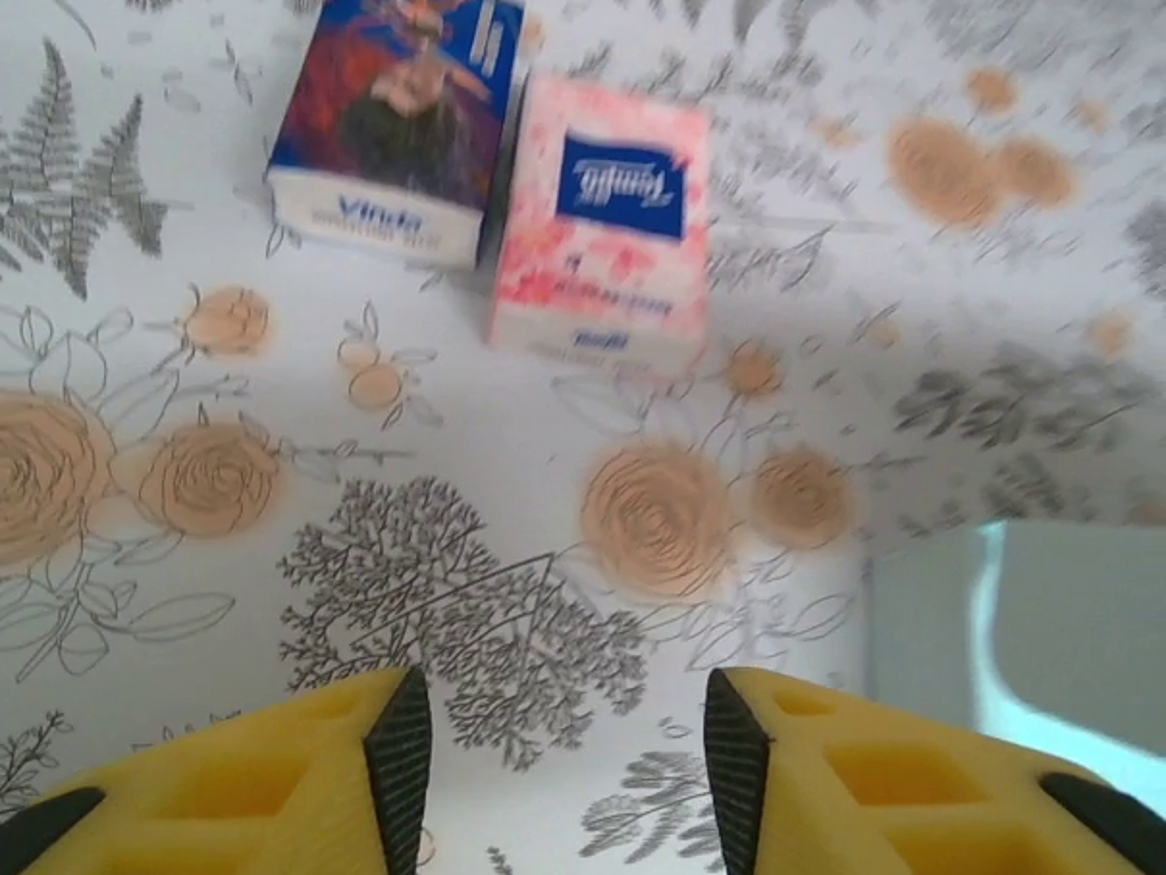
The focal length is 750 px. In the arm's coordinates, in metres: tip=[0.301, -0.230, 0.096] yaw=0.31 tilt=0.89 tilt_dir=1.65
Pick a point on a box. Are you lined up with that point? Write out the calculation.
Box: pixel (384, 155)
Going straight down, the gripper lands at: (471, 723)
Offset right in the image ≈ -0.030 m
Offset up in the image ≈ 0.123 m
Image right, in the arm's axes = (cos(yaw), sin(yaw)) = (cos(0.31), sin(0.31)) = (0.952, 0.305)
Image up, in the arm's axes = (-sin(yaw), cos(yaw)) = (-0.305, 0.952)
Move = offset right × image right + offset up × image up = -0.030 × (0.952, 0.305) + 0.123 × (-0.305, 0.952) = (-0.066, 0.108) m
Goal = tip + move = (0.301, -0.230) + (-0.066, 0.108) = (0.235, -0.122) m
Distance to move = √((-0.066)² + 0.108²) = 0.127 m
Lined up (within 0.02 m)? 0.127 ≥ 0.02, so no
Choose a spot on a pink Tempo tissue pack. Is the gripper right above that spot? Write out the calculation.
Pink Tempo tissue pack: pixel (602, 263)
Going straight down, the gripper lands at: (471, 723)
Offset right in the image ≈ 0.023 m
Offset up in the image ≈ 0.101 m
Image right, in the arm's axes = (cos(yaw), sin(yaw)) = (cos(0.31), sin(0.31)) = (0.952, 0.305)
Image up, in the arm's axes = (-sin(yaw), cos(yaw)) = (-0.305, 0.952)
Move = offset right × image right + offset up × image up = 0.023 × (0.952, 0.305) + 0.101 × (-0.305, 0.952) = (-0.009, 0.103) m
Goal = tip + move = (0.301, -0.230) + (-0.009, 0.103) = (0.292, -0.127) m
Distance to move = √((-0.009)² + 0.103²) = 0.103 m
Lined up (within 0.02 m)? 0.103 ≥ 0.02, so no
